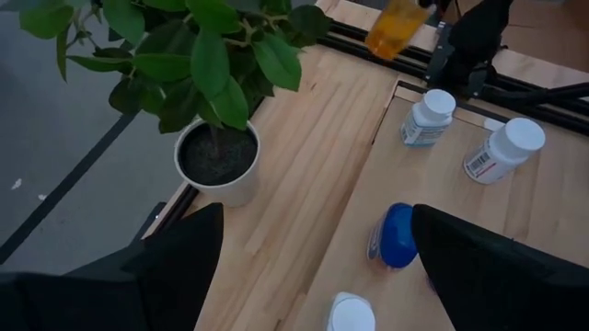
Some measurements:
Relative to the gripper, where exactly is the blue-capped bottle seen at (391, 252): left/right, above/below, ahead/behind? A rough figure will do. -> Right by 0.08 m, down by 0.12 m and forward by 0.15 m.
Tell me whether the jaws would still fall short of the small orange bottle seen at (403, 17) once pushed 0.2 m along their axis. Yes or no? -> Yes.
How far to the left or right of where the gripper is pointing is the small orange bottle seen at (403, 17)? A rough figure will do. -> Right by 0.10 m.
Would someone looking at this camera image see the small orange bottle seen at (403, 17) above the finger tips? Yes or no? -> Yes.
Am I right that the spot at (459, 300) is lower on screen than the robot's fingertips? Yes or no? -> Yes.
